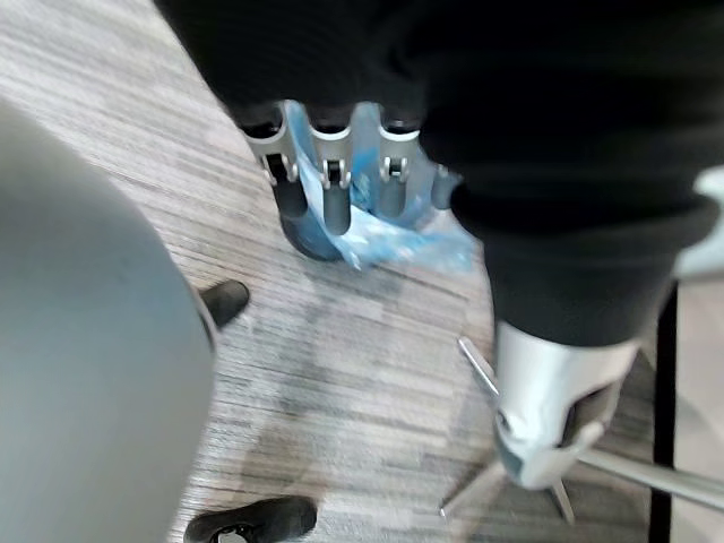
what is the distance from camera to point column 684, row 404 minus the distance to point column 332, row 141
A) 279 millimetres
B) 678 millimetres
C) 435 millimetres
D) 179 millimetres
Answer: B)
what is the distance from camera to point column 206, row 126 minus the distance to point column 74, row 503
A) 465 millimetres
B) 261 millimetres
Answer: A)
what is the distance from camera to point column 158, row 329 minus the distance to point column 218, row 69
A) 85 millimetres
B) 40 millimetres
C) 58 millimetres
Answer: A)
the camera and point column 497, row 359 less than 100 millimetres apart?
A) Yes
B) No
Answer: A)
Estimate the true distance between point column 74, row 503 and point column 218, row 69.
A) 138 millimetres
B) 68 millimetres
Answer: A)
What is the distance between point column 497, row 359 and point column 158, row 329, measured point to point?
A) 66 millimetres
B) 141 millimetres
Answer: B)
